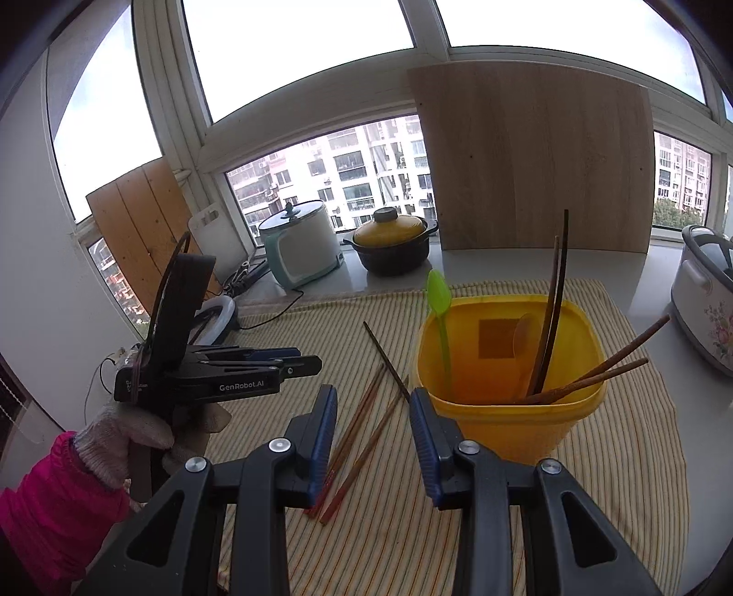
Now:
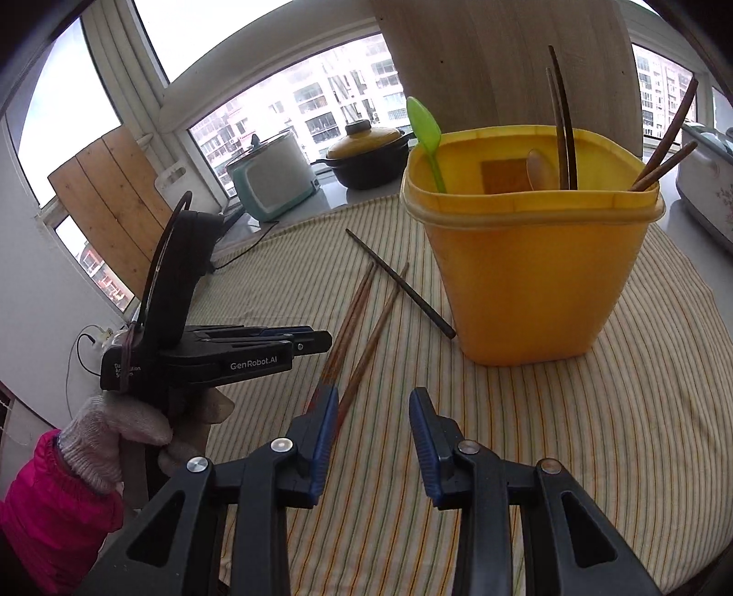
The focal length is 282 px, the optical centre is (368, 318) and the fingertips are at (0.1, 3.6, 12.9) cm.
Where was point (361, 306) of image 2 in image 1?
[369, 404]
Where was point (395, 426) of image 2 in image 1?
[383, 503]
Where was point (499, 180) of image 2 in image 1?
[492, 334]
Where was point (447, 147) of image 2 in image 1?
[454, 308]
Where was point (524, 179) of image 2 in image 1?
[511, 336]
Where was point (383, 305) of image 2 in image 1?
[387, 406]
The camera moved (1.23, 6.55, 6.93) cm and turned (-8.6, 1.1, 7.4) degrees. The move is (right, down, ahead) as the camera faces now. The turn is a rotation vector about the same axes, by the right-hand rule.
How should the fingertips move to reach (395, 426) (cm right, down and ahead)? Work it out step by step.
In image 1: (383, 503)
Lens distortion: too large to triangulate
Depth by eye ≈ 19.3 cm
Right of the camera ≈ 1.9 cm
Down from the camera ≈ 7.8 cm
Offset = (right, down, depth) - fingertips = (1.9, 7.8, 19.3) - (0.1, 3.6, 12.9) = (1.8, 4.2, 6.4) cm
Would closing now pinch that exact spot? no
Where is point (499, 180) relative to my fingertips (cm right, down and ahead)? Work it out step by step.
In image 1: (492, 334)
Lens distortion: too large to triangulate
Depth by eye ≈ 17.4 cm
Right of the camera ≈ 9.6 cm
Down from the camera ≈ -10.2 cm
Offset = (right, down, depth) - fingertips = (9.6, -10.2, 17.4) - (0.1, 3.6, 12.9) = (9.5, -13.8, 4.5) cm
Would closing now pinch that exact spot? no
